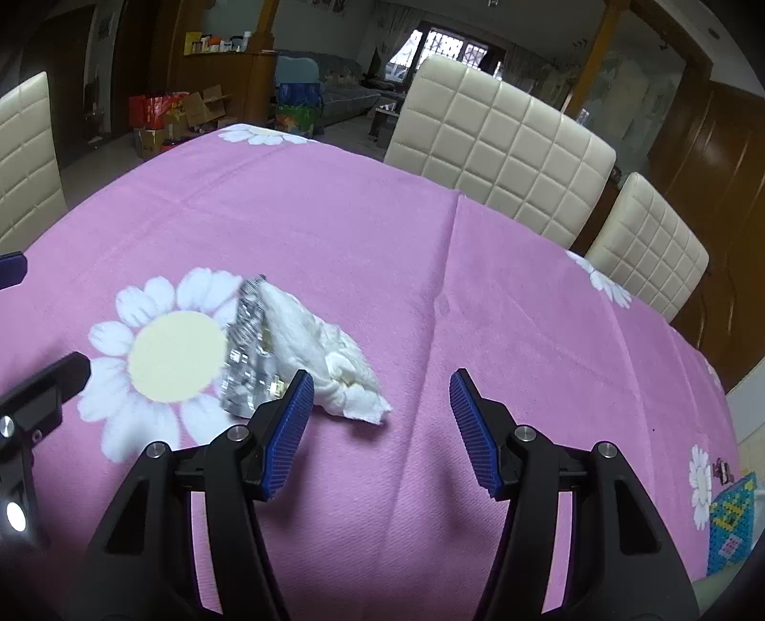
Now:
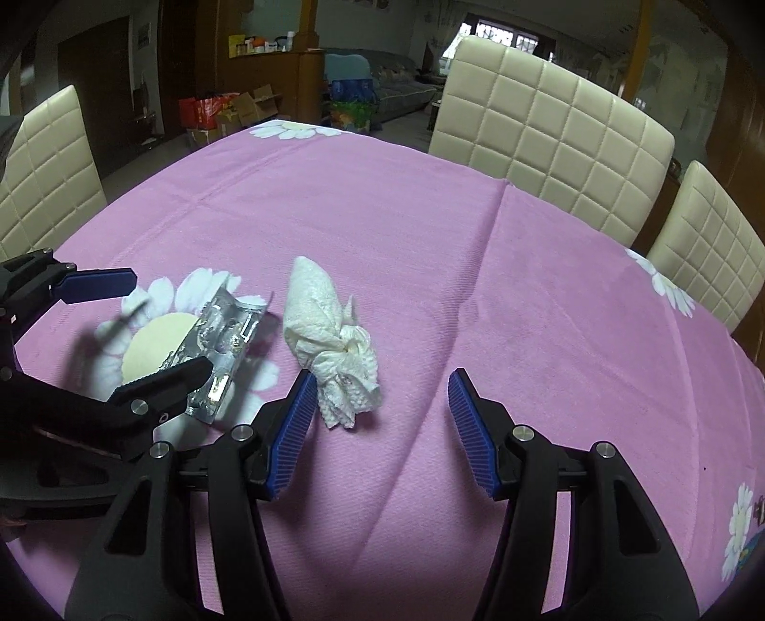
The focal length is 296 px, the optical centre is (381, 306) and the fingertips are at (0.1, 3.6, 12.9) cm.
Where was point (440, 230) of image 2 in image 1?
[410, 236]
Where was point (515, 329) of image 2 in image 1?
[480, 318]
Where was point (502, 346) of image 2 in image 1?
[472, 331]
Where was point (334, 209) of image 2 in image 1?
[317, 216]
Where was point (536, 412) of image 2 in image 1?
[504, 383]
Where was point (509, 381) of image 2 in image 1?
[481, 358]
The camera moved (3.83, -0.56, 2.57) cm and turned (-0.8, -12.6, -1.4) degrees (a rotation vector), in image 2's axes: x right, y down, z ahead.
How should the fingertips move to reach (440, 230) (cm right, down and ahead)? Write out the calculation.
Same point in image 1: (410, 236)
Lens distortion: small
Without the rotation = (410, 236) rotated by (0.8, 12.6, 1.4) degrees = (480, 230)
Shift in x = 480 - 440 = 40 px
Pixels from centre = 480 - 381 = 99 px
Depth = (focal length * move right - pixels from centre * move ahead) / shift = (296 * 3.83 - 99 * 2.57) / 40 = (1133.68 - 254.43) / 40 = 879.25 / 40 = 22.0 cm
Right of the camera: about 4.5 cm
Down from the camera: about -5.8 cm
Offset = (right, down, depth) - fingertips = (4.5, -5.8, 22.0) - (0.1, 3.6, 12.9) = (4.4, -9.4, 9.1) cm
Between the fingers? no
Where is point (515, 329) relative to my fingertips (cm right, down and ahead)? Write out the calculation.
Same point in image 1: (480, 318)
Lens distortion: too large to triangulate
Estimated depth: about 17.4 cm
Right of the camera: about 8.5 cm
Down from the camera: about 1.5 cm
Offset = (right, down, depth) - fingertips = (8.5, 1.5, 17.4) - (0.1, 3.6, 12.9) = (8.4, -2.1, 4.5) cm
Between the fingers? no
